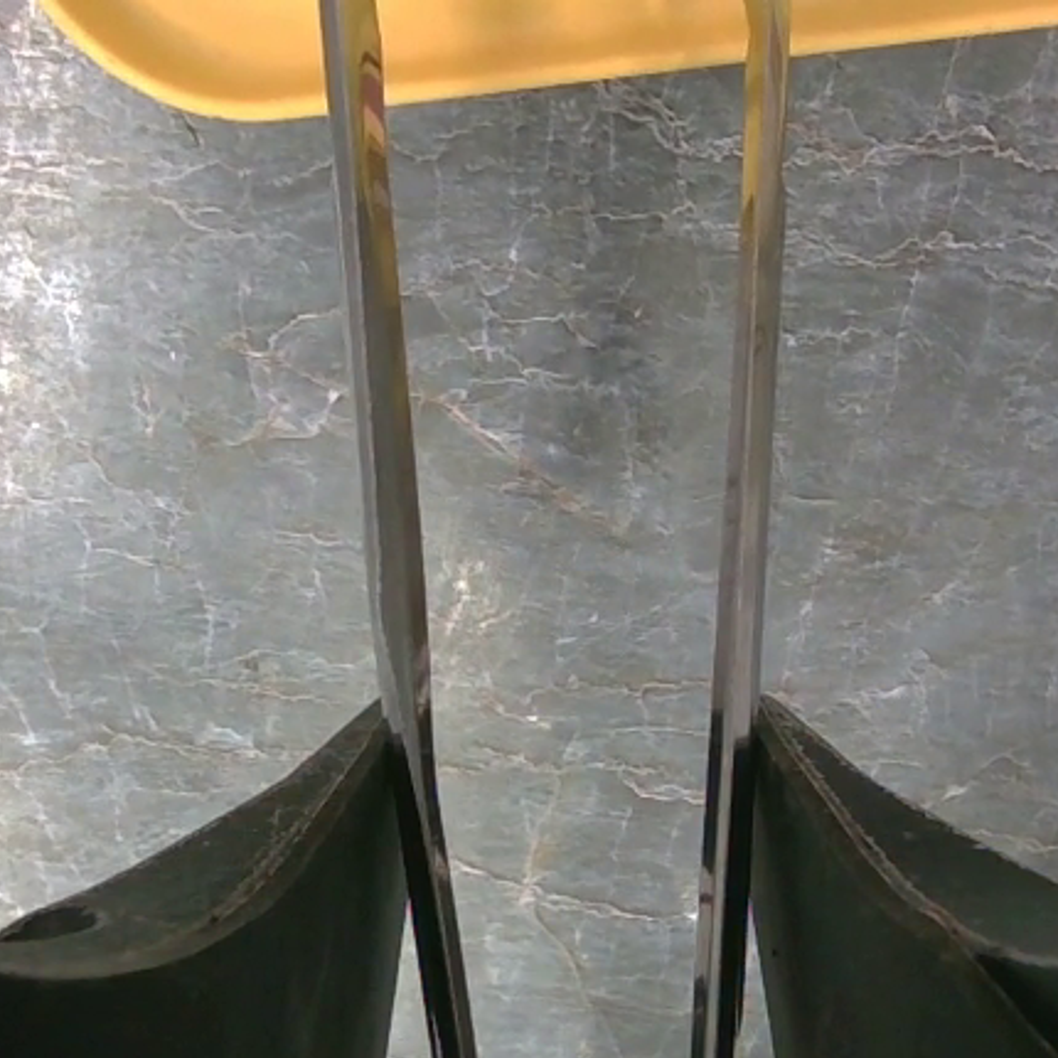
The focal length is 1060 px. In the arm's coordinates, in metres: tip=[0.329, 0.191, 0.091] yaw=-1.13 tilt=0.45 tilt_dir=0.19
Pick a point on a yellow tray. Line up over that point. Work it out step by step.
Yellow tray: pixel (222, 55)
Spot straight below the gripper: (533, 511)
Offset right in the picture ≈ -0.048 m
Offset up in the picture ≈ 0.086 m
Picture right, in the arm's axes = (cos(yaw), sin(yaw)) = (cos(-1.13), sin(-1.13)) = (0.427, -0.904)
Picture up, in the arm's axes = (-sin(yaw), cos(yaw)) = (0.904, 0.427)
Move = offset right × picture right + offset up × picture up = -0.048 × (0.427, -0.904) + 0.086 × (0.904, 0.427) = (0.057, 0.080) m
Goal = tip + move = (0.329, 0.191) + (0.057, 0.080) = (0.386, 0.271) m
Distance to move = √(0.057² + 0.080²) = 0.098 m
Lined up to begin with (within 0.02 m)? 0.098 ≥ 0.02, so no
